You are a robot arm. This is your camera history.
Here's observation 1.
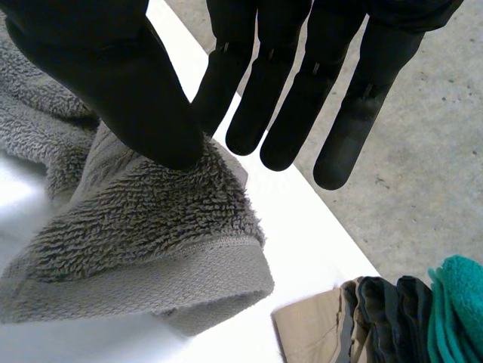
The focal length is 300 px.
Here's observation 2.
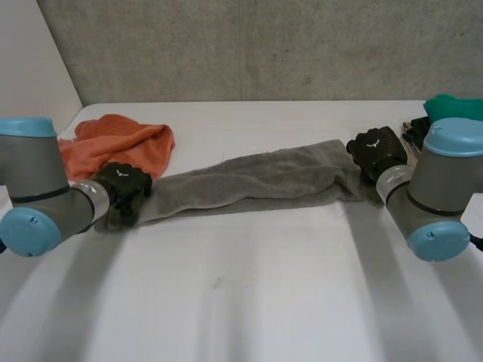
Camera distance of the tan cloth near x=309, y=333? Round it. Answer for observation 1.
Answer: about 23 cm
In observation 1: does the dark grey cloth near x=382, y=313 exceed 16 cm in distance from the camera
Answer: yes
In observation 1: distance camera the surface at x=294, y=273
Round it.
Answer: about 31 cm
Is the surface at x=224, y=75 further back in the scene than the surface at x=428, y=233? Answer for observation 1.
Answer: no
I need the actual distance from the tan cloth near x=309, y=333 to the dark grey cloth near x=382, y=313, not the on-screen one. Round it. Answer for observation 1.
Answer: about 9 cm
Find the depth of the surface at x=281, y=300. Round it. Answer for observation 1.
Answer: about 27 cm
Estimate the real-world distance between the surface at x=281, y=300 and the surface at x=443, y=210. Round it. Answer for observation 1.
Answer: about 40 cm
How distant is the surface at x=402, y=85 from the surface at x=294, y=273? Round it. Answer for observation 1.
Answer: about 38 cm
